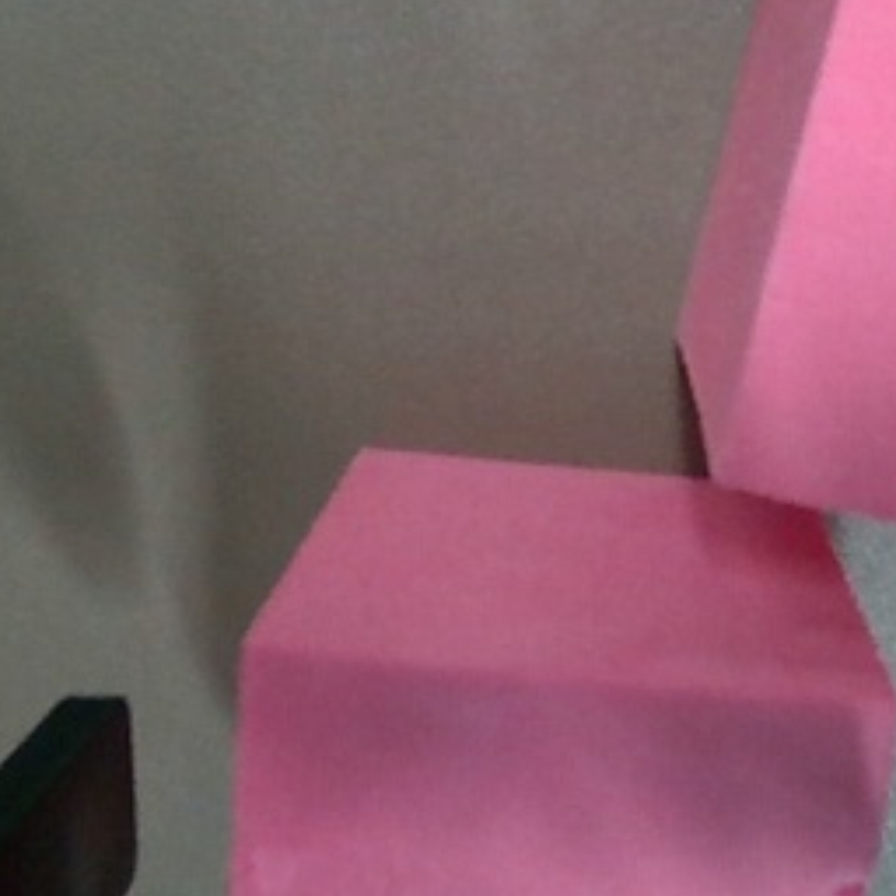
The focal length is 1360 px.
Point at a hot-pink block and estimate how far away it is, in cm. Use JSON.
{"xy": [544, 782], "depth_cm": 12.3}
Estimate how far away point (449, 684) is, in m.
0.121
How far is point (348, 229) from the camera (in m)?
0.173
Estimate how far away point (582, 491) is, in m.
0.169
